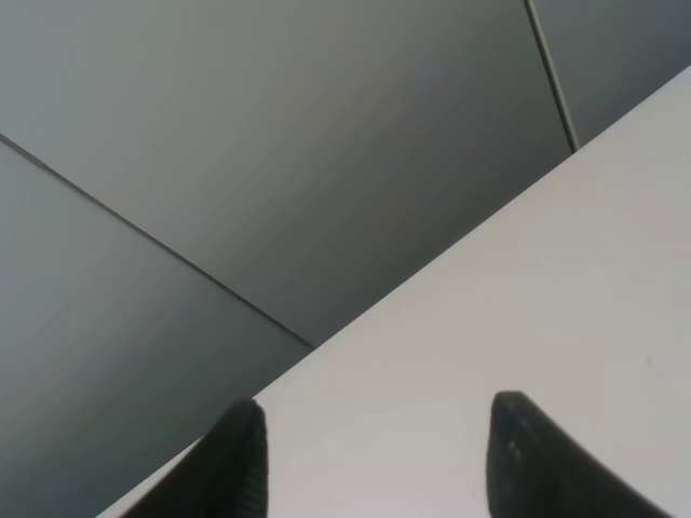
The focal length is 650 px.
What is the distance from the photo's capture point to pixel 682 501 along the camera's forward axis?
41.7cm

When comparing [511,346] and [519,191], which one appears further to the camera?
[519,191]

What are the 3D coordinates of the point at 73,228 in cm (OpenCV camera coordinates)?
(-23.3, -2.3, 56.9)

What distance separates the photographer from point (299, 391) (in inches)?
23.51

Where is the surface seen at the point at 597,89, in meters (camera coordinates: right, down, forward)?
(0.283, -0.186, 0.741)

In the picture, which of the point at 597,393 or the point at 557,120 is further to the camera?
the point at 557,120

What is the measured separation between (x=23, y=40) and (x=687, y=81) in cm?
52.0

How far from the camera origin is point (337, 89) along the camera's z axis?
0.595 metres

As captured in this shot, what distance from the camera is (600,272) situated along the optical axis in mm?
512

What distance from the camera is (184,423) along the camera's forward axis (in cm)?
81.4

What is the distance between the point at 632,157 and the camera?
0.547 m

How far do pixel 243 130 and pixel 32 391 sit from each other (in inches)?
13.66

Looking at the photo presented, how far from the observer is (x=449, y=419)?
0.515 meters

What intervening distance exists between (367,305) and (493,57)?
33.1 cm

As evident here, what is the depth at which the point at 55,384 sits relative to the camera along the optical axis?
0.677 m

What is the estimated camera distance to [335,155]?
64.4 centimetres

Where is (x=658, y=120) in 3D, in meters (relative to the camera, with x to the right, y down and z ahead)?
(0.261, -0.112, 0.553)

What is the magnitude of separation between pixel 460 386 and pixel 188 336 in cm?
32.6

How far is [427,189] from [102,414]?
1.447 ft

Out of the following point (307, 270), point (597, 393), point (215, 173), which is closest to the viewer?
point (597, 393)

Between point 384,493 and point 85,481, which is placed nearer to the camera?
point 384,493

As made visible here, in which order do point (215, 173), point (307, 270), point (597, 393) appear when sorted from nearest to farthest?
point (597, 393)
point (215, 173)
point (307, 270)

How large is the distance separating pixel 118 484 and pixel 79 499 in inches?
1.88
